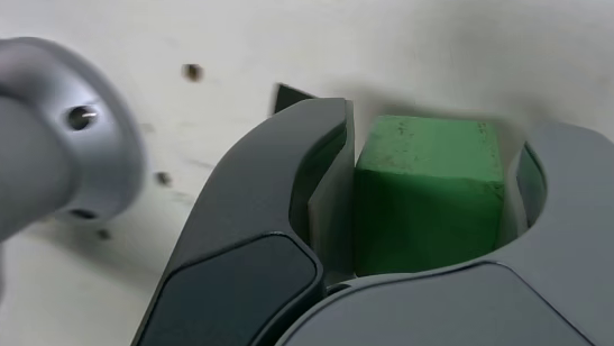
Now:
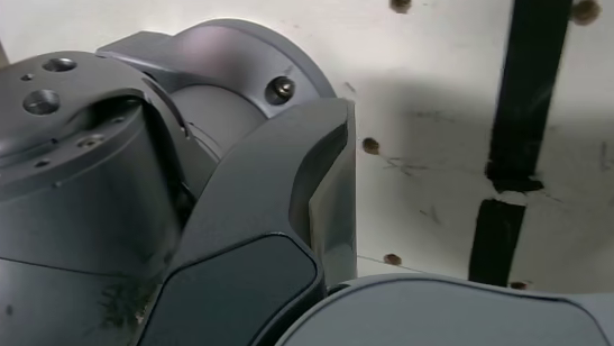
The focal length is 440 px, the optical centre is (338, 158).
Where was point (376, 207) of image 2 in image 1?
[165, 230]
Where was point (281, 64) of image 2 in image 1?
[88, 94]
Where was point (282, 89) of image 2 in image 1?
[85, 116]
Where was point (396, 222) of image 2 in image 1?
hidden
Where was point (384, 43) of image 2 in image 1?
[179, 101]
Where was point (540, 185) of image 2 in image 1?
hidden
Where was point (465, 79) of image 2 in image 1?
hidden
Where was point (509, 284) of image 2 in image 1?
hidden
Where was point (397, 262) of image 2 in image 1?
hidden
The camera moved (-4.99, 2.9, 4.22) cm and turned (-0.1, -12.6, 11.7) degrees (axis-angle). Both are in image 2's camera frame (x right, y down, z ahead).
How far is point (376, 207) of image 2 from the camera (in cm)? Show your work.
Match in image 1: (165, 230)
Lens distortion: small
With the camera's turn undone = (165, 230) rotated by (0.1, 12.6, -11.7) degrees = (286, 248)
Parallax in x = 286 − 376 = -90 px
Pixels from centre = 286 − 338 = -52 px
Depth = (focal length × move right − pixels from centre × move ahead) ÷ parallax = (440 × (-4.99) − (-52) × 4.22) ÷ (-90) = (-2195.6 − (-219.44)) ÷ (-90) = -1976.16 ÷ (-90) = 22.0 cm
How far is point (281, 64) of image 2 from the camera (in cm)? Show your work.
Match in image 1: (88, 94)
Lens distortion: small
With the camera's turn undone = (88, 94) rotated by (0.1, 12.6, -11.7) degrees = (196, 137)
Parallax in x = 196 − 281 = -85 px
Pixels from centre = 196 − 338 = -142 px
Depth = (focal length × move right − pixels from centre × move ahead) ÷ parallax = (440 × (-4.99) − (-142) × 4.22) ÷ (-85) = (-2195.6 − (-599.24)) ÷ (-85) = -1596.36 ÷ (-85) = 18.8 cm
